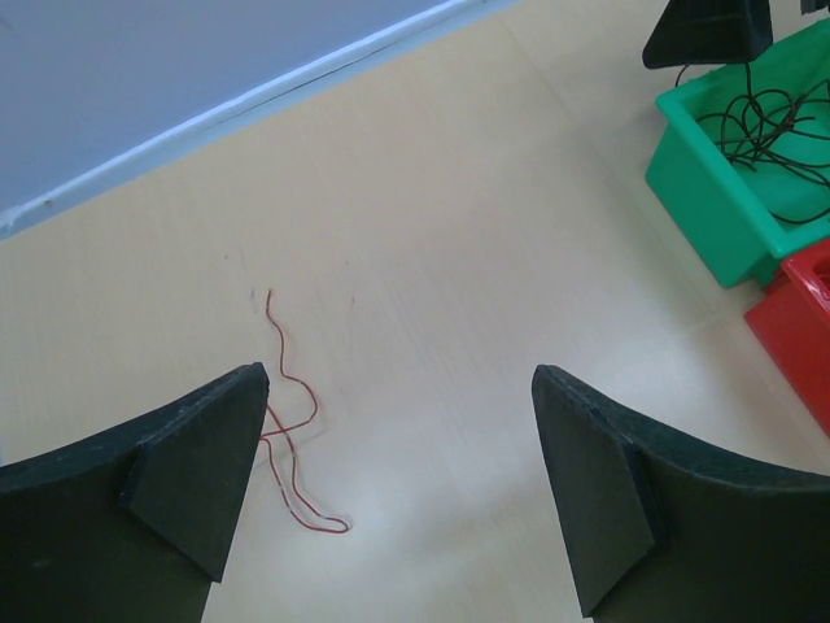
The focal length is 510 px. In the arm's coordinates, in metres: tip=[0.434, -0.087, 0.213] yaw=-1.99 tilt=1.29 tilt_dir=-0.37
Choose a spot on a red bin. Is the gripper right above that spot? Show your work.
Red bin: pixel (791, 321)
Going straight down, the gripper lands at: (457, 457)
Error right in the image ≈ 0.197 m
Error up in the image ≈ 0.065 m
Image right, in the arm's axes = (cos(yaw), sin(yaw)) = (cos(-1.99), sin(-1.99)) = (-0.407, -0.913)
Image up, in the arm's axes = (-sin(yaw), cos(yaw)) = (0.913, -0.407)
Move = error right × image right + error up × image up = 0.197 × (-0.407, -0.913) + 0.065 × (0.913, -0.407) = (-0.021, -0.206) m
Goal = tip + move = (0.434, -0.087) + (-0.021, -0.206) = (0.413, -0.293) m
Distance to move = √((-0.021)² + (-0.206)²) = 0.207 m
Lined up (within 0.02 m)? 0.207 ≥ 0.02, so no
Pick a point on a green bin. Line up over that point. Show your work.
Green bin: pixel (721, 204)
Going straight down, the gripper lands at: (457, 457)
Error right in the image ≈ 0.169 m
Error up in the image ≈ 0.135 m
Image right, in the arm's axes = (cos(yaw), sin(yaw)) = (cos(-1.99), sin(-1.99)) = (-0.407, -0.913)
Image up, in the arm's axes = (-sin(yaw), cos(yaw)) = (0.913, -0.407)
Move = error right × image right + error up × image up = 0.169 × (-0.407, -0.913) + 0.135 × (0.913, -0.407) = (0.054, -0.209) m
Goal = tip + move = (0.434, -0.087) + (0.054, -0.209) = (0.488, -0.296) m
Distance to move = √(0.054² + (-0.209)²) = 0.216 m
Lined up before moving (within 0.02 m)? 0.216 ≥ 0.02, so no
